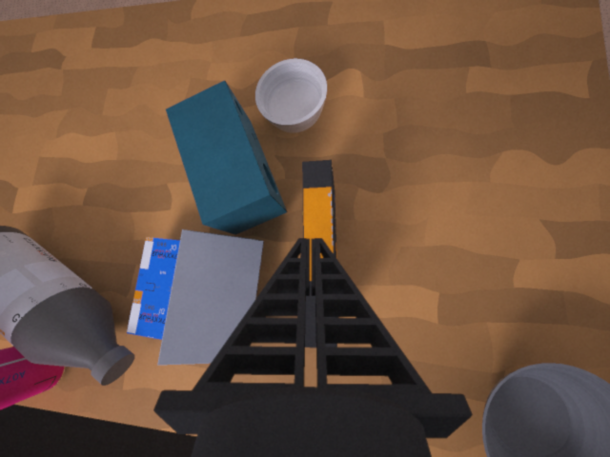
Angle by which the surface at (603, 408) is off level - 59 deg
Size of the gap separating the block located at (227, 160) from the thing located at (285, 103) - 15 mm
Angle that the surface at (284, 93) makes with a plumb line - 90 deg
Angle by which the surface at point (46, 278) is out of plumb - 25 deg
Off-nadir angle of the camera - 12 deg
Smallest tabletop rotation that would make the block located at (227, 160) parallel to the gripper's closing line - 68 deg
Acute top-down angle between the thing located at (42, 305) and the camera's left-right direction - 31 deg
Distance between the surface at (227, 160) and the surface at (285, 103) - 113 mm
